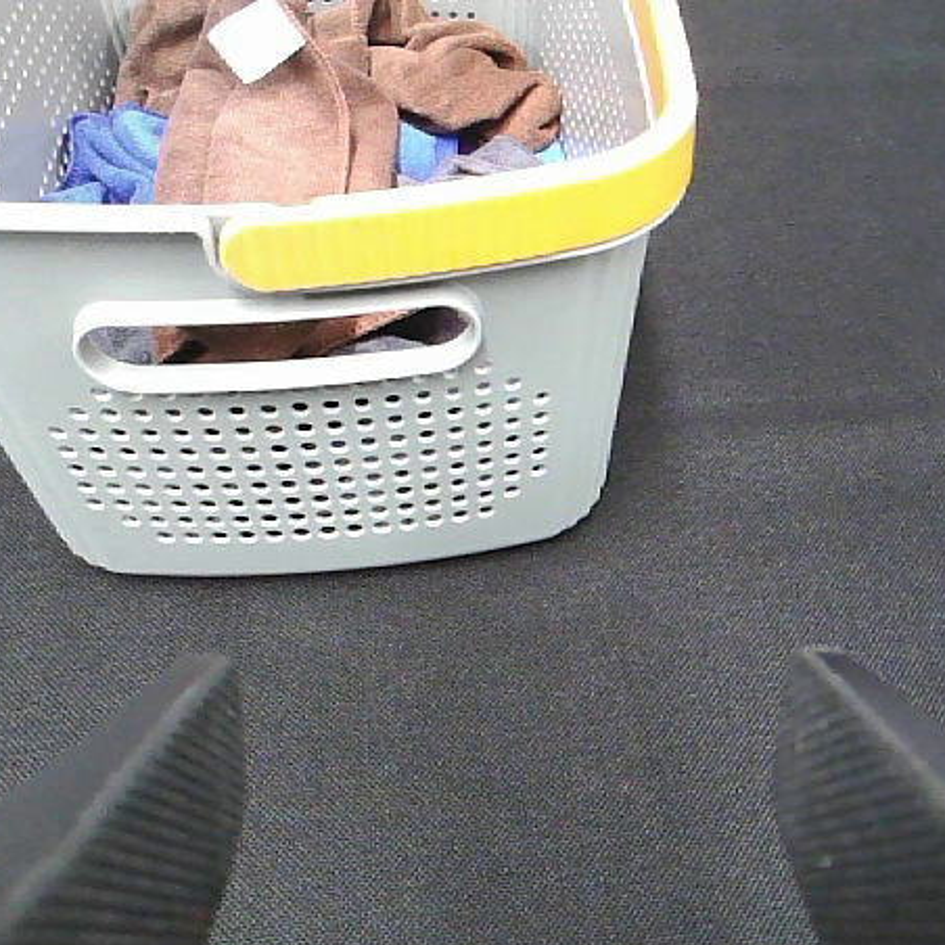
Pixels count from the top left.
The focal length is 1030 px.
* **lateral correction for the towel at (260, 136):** Left
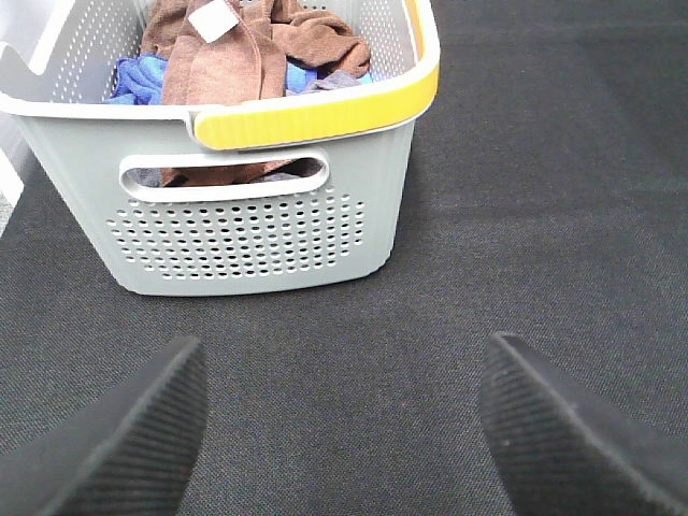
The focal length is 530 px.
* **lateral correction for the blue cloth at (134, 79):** Left
